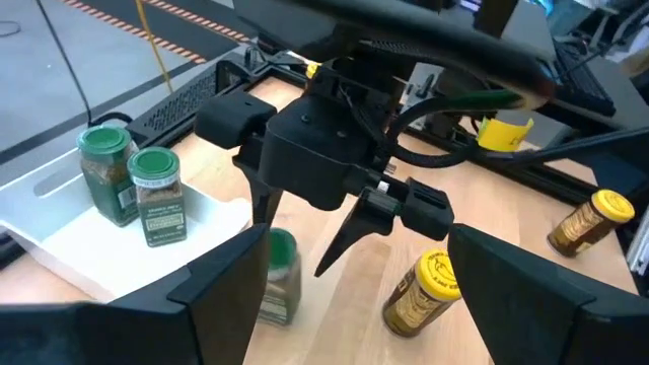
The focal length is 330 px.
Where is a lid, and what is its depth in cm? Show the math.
Pixel: (433, 269)
Edge pixels: (427, 251), (443, 300)
Apparent size = sqrt((443 - 427)^2 + (300 - 251)^2) = 52 px
Actual size: about 4.6 cm
Distance = focal length * actual size / apparent size = 330 * 4.6 / 52 = 29.2 cm
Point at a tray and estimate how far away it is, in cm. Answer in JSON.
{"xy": [97, 253], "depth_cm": 34.1}
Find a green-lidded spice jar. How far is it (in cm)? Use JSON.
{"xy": [154, 163], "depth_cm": 30.4}
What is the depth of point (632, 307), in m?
0.057
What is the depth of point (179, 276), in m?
0.069
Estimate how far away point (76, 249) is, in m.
0.340
